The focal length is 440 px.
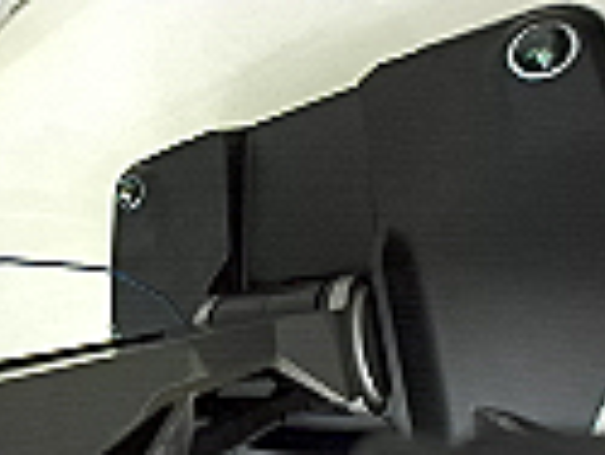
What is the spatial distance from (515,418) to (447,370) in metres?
0.140

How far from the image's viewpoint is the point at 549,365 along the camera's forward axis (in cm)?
37.9

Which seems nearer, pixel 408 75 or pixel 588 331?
pixel 588 331

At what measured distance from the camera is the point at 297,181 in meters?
0.561

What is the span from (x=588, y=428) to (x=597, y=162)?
0.214 meters

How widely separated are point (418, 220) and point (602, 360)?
18.0cm

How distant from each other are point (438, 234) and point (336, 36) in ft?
1.683

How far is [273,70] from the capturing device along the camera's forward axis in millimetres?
863

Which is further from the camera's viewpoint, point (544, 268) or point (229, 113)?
point (229, 113)

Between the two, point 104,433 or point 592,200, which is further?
point 592,200

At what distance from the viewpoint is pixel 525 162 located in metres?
0.409

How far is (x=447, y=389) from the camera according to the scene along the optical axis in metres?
0.400

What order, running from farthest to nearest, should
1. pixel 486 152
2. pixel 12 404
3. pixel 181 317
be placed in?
pixel 181 317 → pixel 486 152 → pixel 12 404

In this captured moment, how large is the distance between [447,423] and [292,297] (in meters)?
0.174

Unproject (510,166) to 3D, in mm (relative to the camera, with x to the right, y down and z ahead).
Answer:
(187, -55, 413)

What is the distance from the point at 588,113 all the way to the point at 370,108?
0.192m

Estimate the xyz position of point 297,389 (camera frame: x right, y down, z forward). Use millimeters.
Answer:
(-4, 128, 345)

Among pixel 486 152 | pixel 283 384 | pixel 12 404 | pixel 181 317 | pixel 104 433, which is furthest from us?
pixel 181 317

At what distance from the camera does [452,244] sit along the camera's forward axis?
1.374ft

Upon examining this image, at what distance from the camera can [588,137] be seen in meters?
0.390

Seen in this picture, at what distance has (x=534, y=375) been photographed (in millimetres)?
382

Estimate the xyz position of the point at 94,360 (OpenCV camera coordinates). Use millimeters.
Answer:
(-94, 60, 190)

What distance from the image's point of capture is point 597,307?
0.370m
